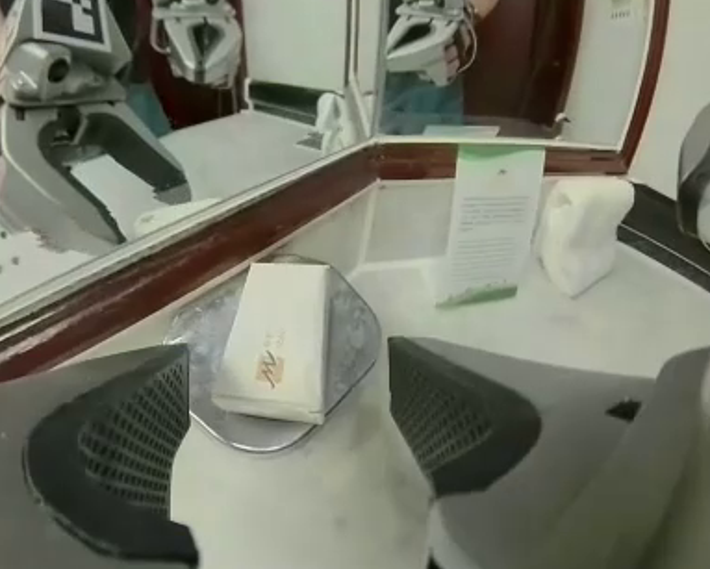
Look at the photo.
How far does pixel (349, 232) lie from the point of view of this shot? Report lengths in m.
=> 0.235 m
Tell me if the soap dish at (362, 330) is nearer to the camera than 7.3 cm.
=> no
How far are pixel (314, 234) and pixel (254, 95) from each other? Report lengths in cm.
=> 66.0 cm
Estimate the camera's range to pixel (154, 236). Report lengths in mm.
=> 105 mm
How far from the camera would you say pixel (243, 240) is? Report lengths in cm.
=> 14.1 cm
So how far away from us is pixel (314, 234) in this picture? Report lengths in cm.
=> 19.1 cm
